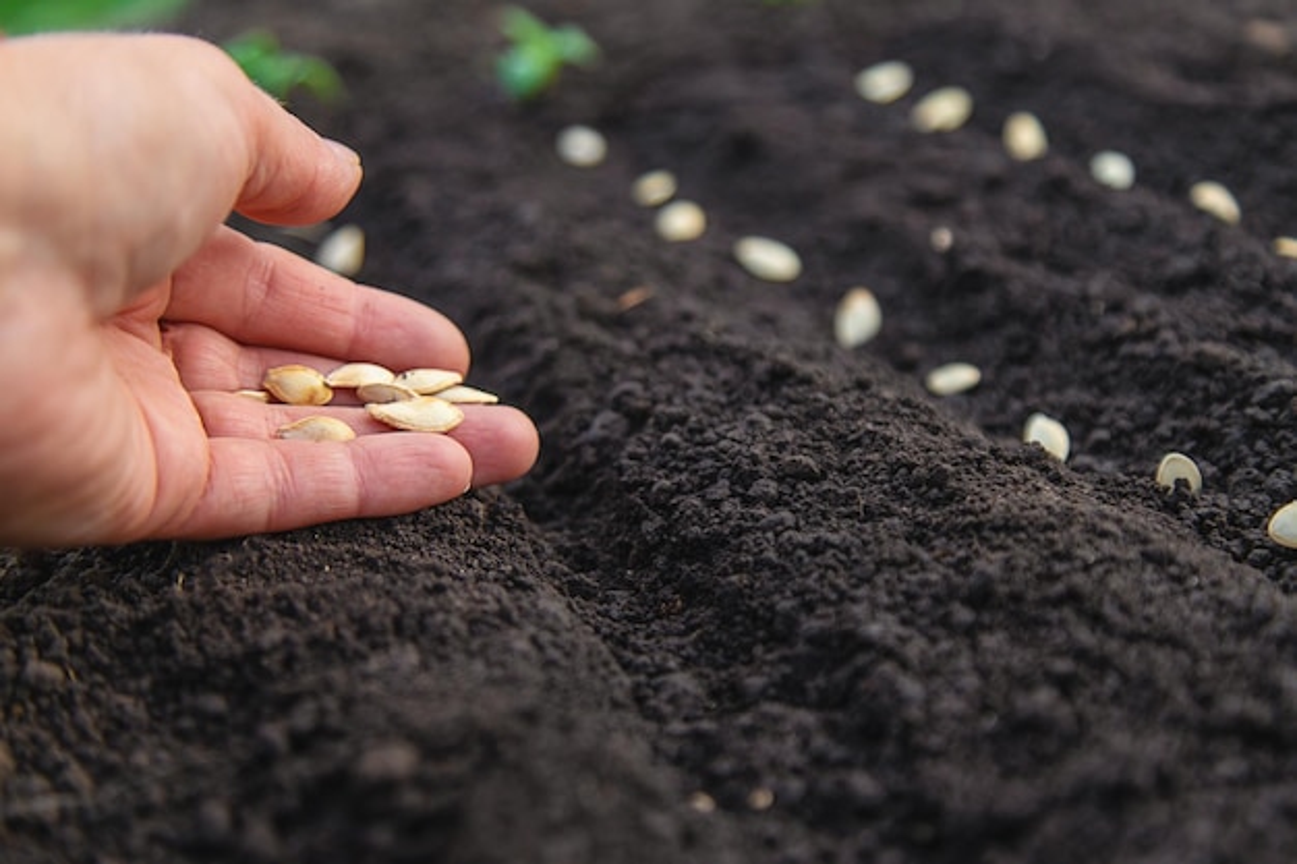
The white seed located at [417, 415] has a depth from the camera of 339 millimeters.
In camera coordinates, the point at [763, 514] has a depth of 327 millimeters.
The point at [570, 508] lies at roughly 355 millimeters from the camera.
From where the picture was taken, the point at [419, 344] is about 359 millimeters away.
